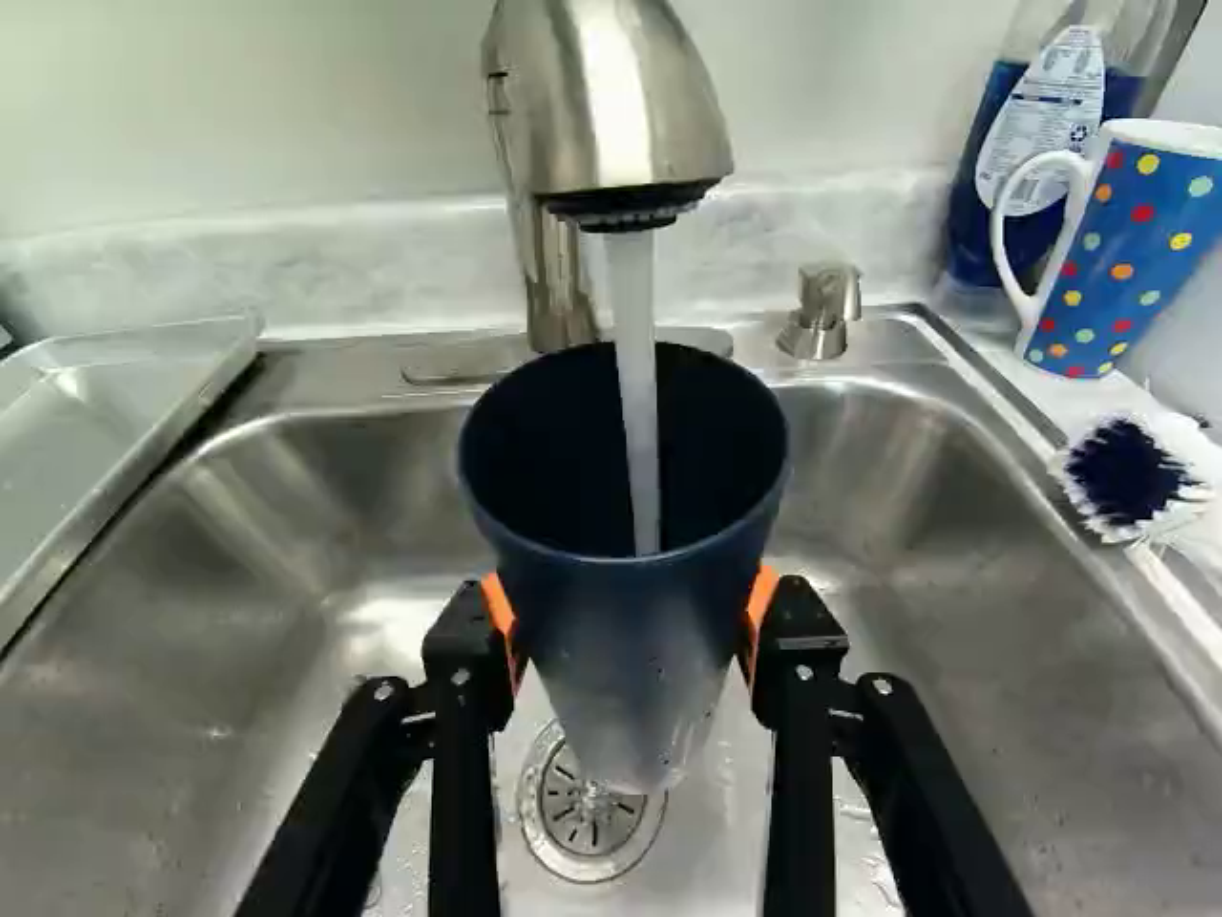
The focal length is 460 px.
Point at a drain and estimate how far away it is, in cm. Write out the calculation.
Location: (590, 812)
Opposite edges: (519, 776), (644, 857)
Size in the image = √((644 − 519)² + (857 − 776)²) = 149 px
Real size ≈ 10.8 cm
Distance from the camera = focal length × real size / size in the image = 460 × 10.8 / 149 = 33.3 cm
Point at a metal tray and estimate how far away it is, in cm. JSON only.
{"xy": [115, 411], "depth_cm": 34.1}
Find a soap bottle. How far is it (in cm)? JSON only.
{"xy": [1039, 142], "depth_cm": 29.0}
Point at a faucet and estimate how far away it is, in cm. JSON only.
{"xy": [615, 96], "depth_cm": 9.5}
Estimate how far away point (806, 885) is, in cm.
7.9
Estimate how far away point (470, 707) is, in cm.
11.4
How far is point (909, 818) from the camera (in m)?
0.09
